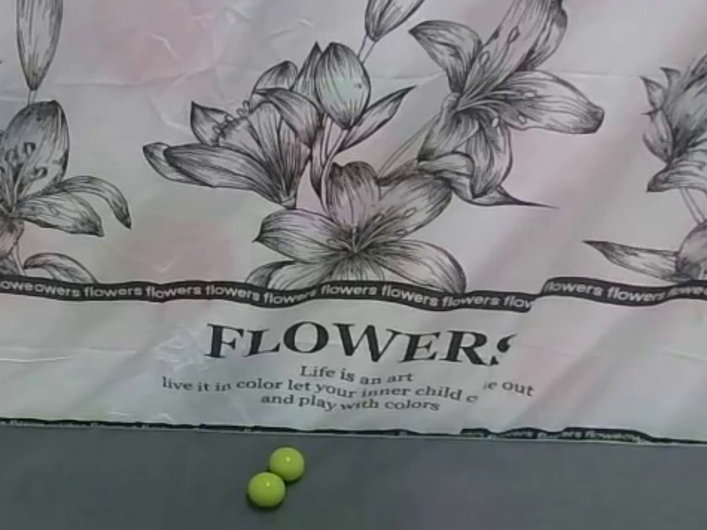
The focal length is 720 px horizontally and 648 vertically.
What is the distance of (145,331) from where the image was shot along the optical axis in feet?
2.142

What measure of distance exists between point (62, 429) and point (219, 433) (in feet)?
0.545

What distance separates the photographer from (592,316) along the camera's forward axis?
0.716 m

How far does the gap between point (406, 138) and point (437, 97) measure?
0.038 meters

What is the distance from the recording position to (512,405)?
75.5 centimetres

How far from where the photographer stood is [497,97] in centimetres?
59.2

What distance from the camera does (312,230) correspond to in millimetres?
608

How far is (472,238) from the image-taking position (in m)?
0.637

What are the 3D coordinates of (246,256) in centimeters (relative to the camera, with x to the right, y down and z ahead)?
(-9.3, -0.9, 62.7)

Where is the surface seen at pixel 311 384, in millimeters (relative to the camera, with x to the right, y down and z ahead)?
(-41, 132, 720)

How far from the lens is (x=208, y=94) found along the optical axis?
1.748 ft

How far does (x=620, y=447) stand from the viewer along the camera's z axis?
2.650ft

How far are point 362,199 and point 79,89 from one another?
0.776 ft

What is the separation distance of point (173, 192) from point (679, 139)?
403 millimetres

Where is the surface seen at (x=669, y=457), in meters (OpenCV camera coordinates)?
(0.323, 0.224, 0.806)

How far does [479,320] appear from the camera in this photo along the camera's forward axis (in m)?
0.686

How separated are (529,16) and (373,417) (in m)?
0.425
